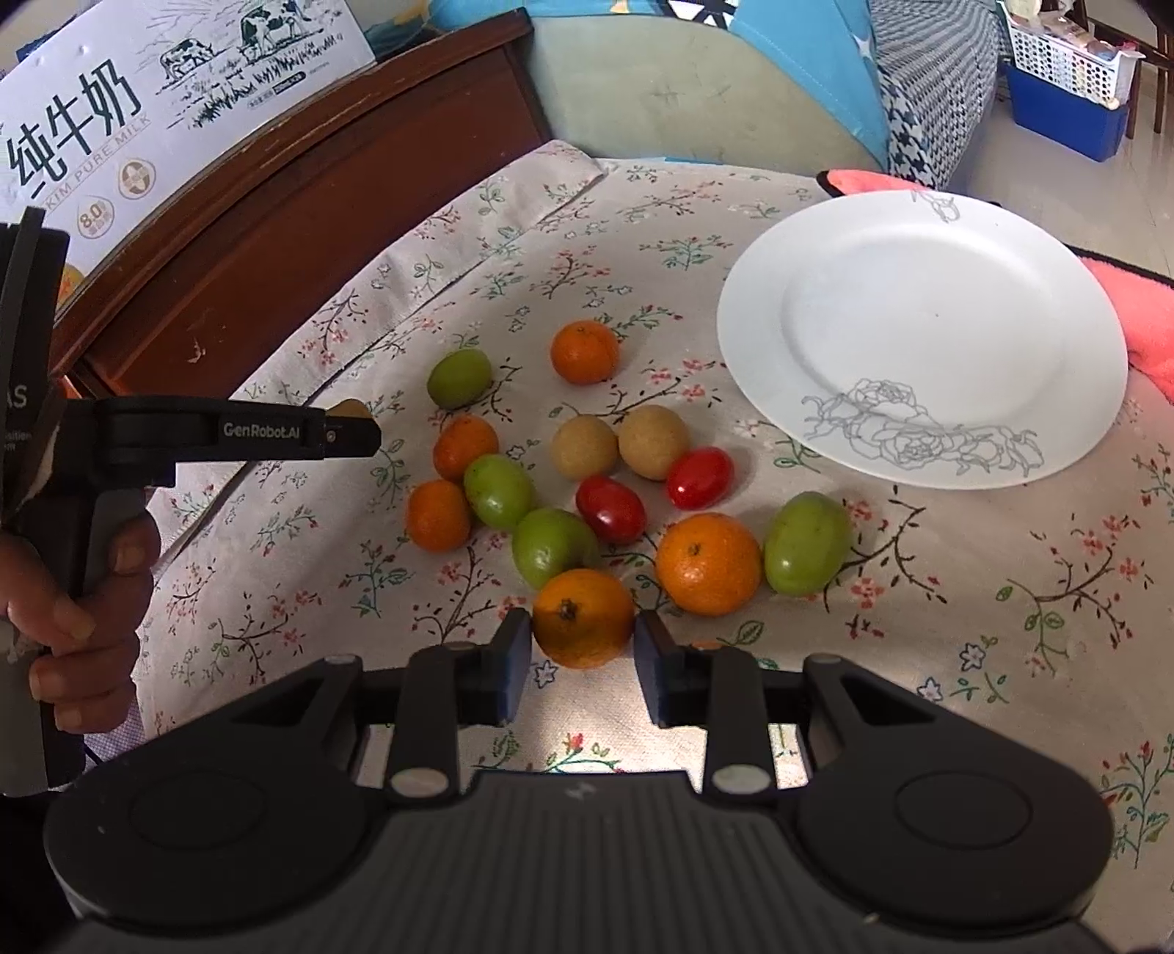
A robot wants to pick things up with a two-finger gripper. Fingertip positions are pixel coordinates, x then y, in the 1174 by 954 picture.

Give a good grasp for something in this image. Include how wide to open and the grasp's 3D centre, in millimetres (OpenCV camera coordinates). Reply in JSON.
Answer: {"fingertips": [[426, 409], [505, 365]], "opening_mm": 48, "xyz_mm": [-60, -57, 284]}

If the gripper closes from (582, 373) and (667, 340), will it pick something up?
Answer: No

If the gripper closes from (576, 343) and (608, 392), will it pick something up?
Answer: Yes

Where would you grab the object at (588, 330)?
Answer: [[548, 382], [632, 348]]

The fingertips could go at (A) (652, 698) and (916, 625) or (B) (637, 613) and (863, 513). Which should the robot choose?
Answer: B

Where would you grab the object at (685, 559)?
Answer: [[738, 513], [779, 638]]

